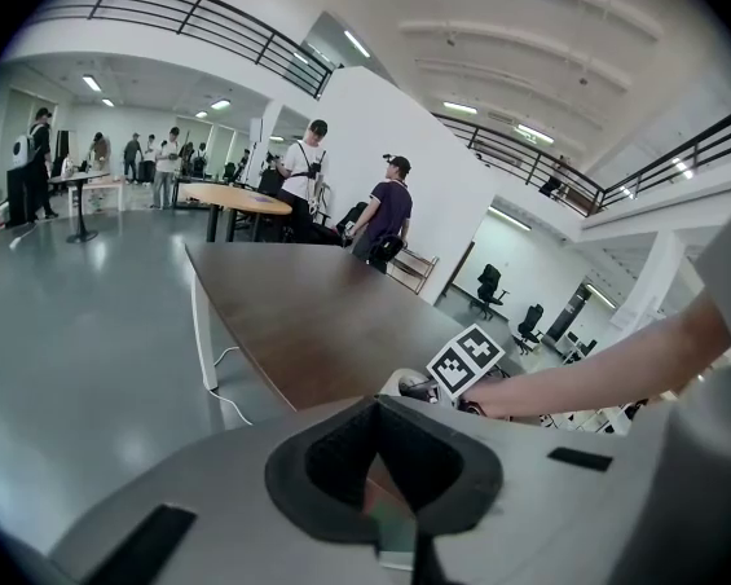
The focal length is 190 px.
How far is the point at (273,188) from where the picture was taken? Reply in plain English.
The distance between the lens and the point at (273,188) is 267.4 centimeters.
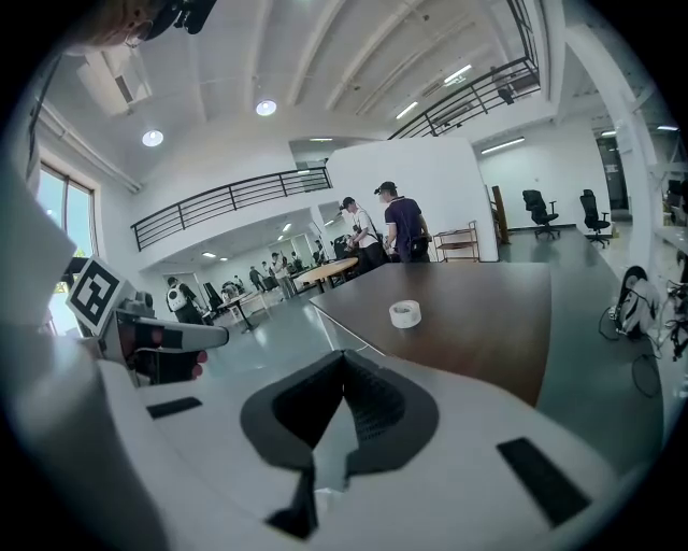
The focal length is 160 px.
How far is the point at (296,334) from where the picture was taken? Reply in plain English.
The distance between the lens and the point at (296,334) is 266.1 centimeters.
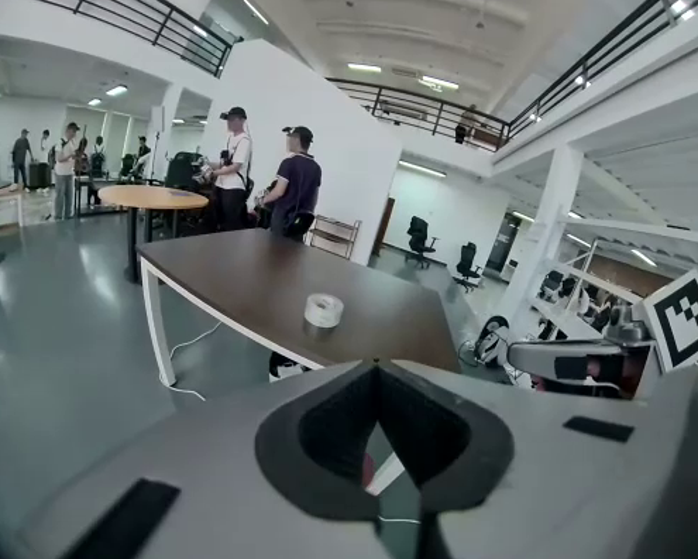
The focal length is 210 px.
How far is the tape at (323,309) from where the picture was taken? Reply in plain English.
The distance between the lens and the tape at (323,309) is 61.2 centimeters.
